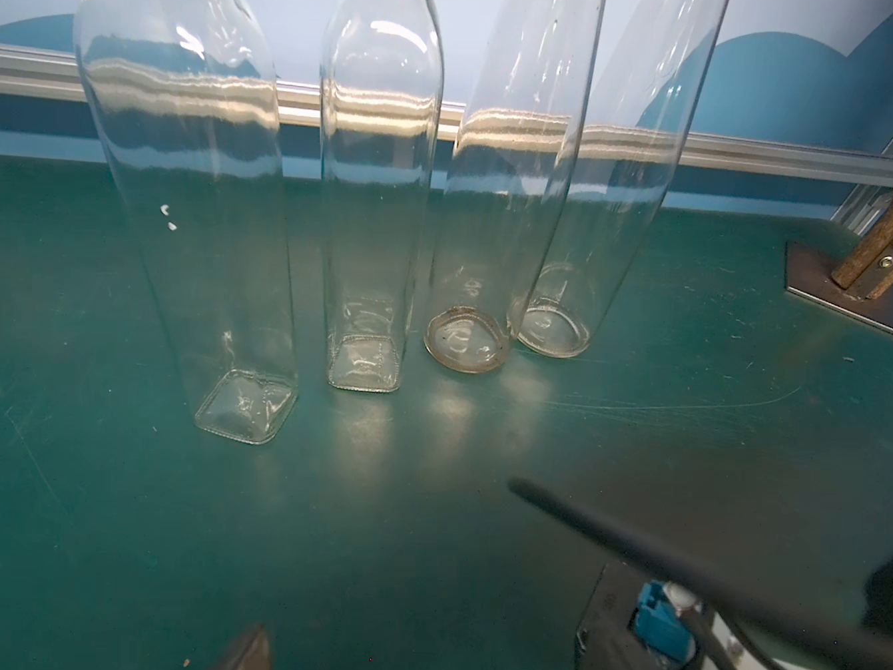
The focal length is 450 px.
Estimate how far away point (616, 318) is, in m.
0.42
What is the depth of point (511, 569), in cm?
24.1
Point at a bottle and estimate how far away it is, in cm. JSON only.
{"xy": [172, 52], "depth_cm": 14.3}
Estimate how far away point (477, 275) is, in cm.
28.4
